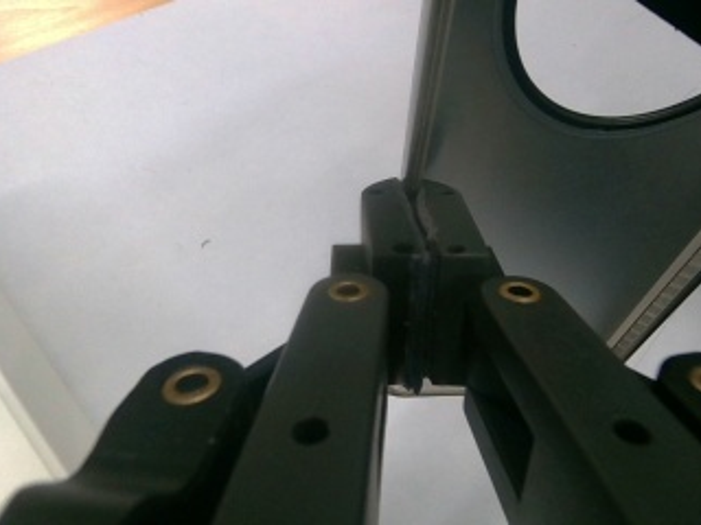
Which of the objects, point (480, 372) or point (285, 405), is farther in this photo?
point (480, 372)

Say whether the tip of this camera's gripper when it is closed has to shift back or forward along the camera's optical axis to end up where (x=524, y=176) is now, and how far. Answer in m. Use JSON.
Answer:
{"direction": "forward", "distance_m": 0.020}

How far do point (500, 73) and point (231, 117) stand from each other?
23.7cm

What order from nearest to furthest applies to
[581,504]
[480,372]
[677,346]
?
[581,504] → [480,372] → [677,346]

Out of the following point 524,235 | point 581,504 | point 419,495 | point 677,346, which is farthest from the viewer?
point 677,346

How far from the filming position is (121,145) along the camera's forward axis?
0.287m

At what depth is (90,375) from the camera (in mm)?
225

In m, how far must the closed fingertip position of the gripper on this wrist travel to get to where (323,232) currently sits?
0.173

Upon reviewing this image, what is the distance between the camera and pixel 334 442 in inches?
2.07

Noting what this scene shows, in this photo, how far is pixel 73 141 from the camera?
0.931 feet

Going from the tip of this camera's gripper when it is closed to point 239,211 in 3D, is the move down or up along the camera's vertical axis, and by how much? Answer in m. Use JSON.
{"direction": "up", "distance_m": 0.025}

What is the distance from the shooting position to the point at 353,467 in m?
0.050

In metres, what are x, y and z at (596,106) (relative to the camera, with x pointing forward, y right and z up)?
(0.363, 0.194, 0.123)

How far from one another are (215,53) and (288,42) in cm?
5.2

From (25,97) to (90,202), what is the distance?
0.293 ft

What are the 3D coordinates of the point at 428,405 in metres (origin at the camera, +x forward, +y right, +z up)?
(0.239, 0.040, -0.073)

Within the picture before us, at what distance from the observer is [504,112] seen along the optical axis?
11.1 centimetres

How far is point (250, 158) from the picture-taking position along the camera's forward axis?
0.295 m

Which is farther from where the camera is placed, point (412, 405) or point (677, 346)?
point (677, 346)

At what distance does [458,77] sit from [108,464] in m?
0.094

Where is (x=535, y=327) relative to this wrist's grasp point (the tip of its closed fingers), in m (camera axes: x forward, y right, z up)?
(-0.038, 0.017, -0.014)

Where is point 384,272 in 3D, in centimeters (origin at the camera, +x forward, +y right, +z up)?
(8.9, 0.6, -0.2)

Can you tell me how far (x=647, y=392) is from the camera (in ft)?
0.185

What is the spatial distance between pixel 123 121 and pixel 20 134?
0.179 ft

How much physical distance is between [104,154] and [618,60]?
40.4 centimetres

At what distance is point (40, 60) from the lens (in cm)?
30.9

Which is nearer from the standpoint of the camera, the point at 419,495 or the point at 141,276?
the point at 419,495
